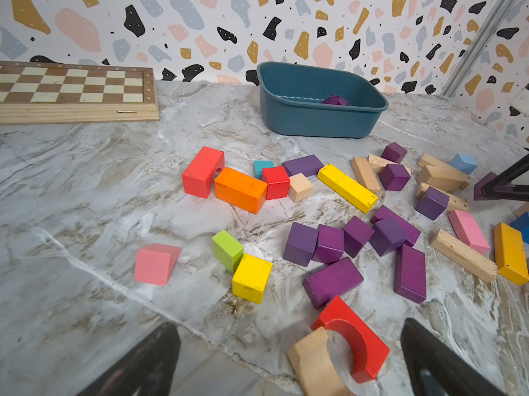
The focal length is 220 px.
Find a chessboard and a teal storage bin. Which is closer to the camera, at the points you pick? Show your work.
Chessboard: at (26, 92), depth ≈ 28.8 cm
Teal storage bin: at (295, 85), depth ≈ 47.4 cm
Depths: 28.8 < 47.4
Answer: chessboard
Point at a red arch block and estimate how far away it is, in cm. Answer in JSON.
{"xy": [339, 319], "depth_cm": 18.7}
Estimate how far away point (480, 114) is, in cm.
70.2
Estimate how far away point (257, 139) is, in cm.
37.1
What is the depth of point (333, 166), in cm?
33.9
